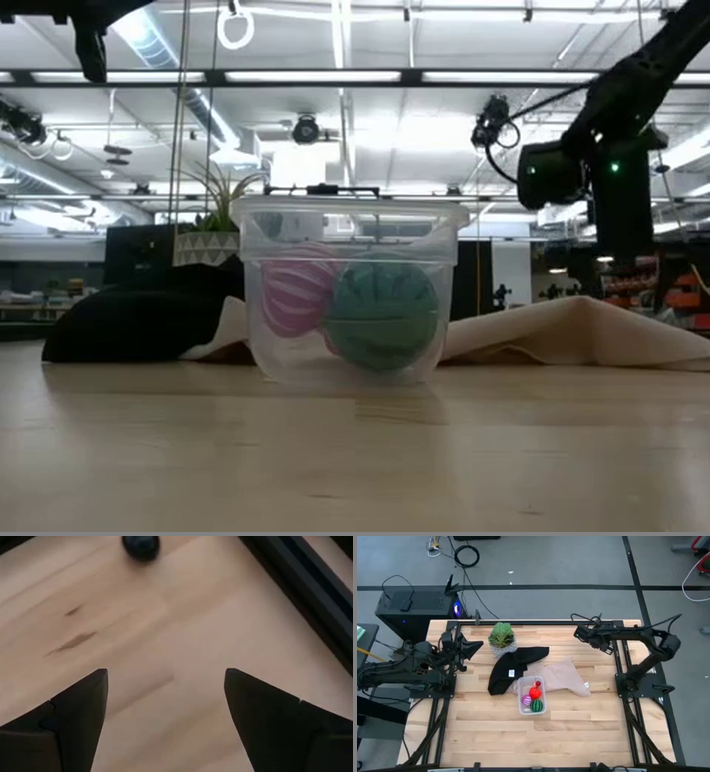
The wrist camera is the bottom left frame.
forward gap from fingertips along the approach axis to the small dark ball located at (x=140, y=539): 0.077 m
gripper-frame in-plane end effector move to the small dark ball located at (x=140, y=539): 0.016 m left, then 0.057 m up
